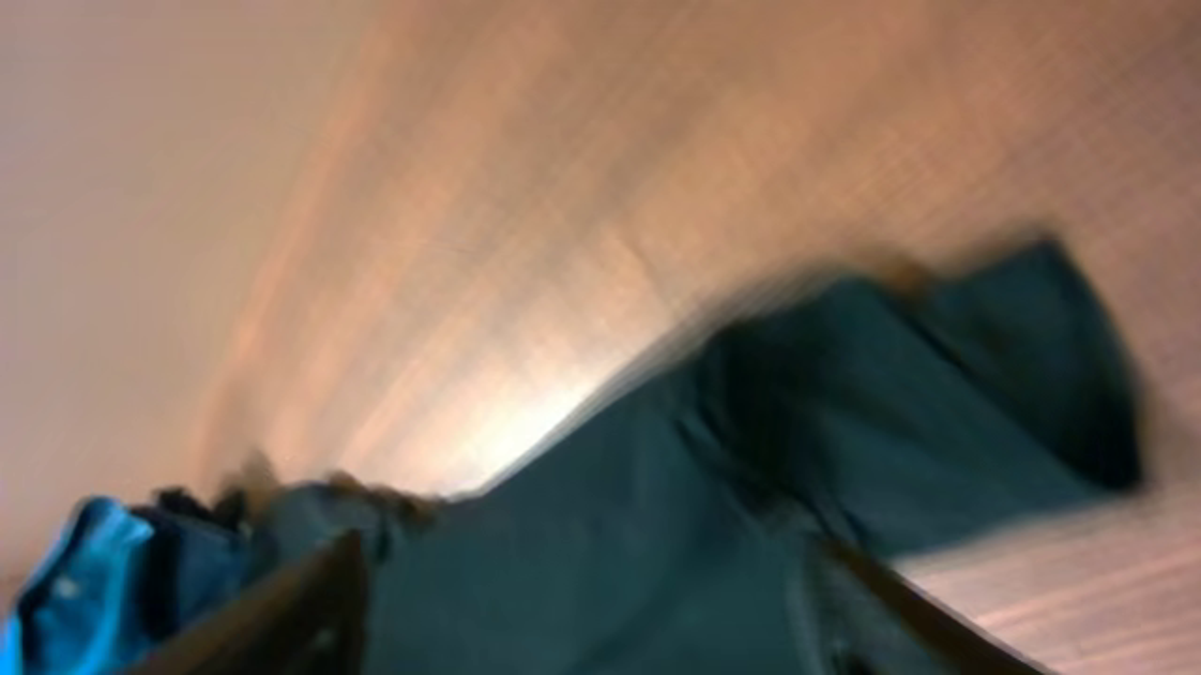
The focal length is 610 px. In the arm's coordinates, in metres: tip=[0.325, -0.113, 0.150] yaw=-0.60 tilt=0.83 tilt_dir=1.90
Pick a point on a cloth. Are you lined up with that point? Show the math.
Cloth: pixel (882, 420)
Where the gripper would land if lowered straight down: (892, 445)
Offset right in the picture: about -0.002 m
Offset up in the picture: about 0.008 m
Picture right, in the arm's axes = (cos(yaw), sin(yaw)) = (cos(-0.60), sin(-0.60)) = (0.825, -0.565)
Picture up, in the arm's axes = (-sin(yaw), cos(yaw)) = (0.565, 0.825)
Move = offset right * picture right + offset up * picture up = -0.002 * (0.825, -0.565) + 0.008 * (0.565, 0.825) = (0.003, 0.008) m
Goal = tip + move = (0.325, -0.113) + (0.003, 0.008) = (0.328, -0.105) m
Distance to move = sqrt(0.003^2 + 0.008^2) = 0.009 m
Lined up (within 0.02 m)? 0.009 < 0.02, so yes
